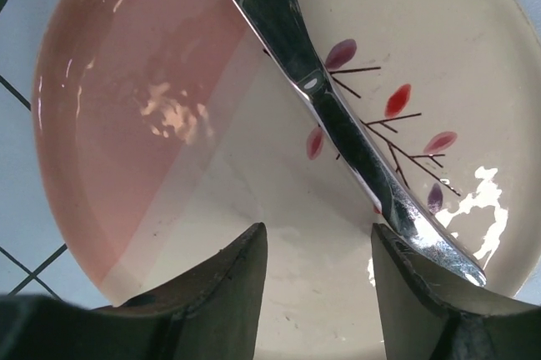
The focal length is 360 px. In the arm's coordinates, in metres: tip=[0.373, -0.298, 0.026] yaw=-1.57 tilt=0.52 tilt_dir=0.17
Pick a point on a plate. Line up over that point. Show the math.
Plate: pixel (187, 153)
Spot straight below the gripper: (320, 224)
Error right in the image: about -0.055 m
Error up in the image: about 0.031 m
Image right, in the arm's axes = (cos(yaw), sin(yaw)) = (cos(-1.57), sin(-1.57)) = (0.001, -1.000)
Image up, in the arm's axes = (-sin(yaw), cos(yaw)) = (1.000, 0.001)
Move = error right * image right + error up * image up = -0.055 * (0.001, -1.000) + 0.031 * (1.000, 0.001) = (0.031, 0.055) m
Target = tip + move = (0.373, -0.298) + (0.031, 0.055) = (0.404, -0.243) m
Distance to move = sqrt(0.031^2 + 0.055^2) = 0.063 m
Lined up before moving (within 0.02 m)? 0.063 >= 0.02, so no
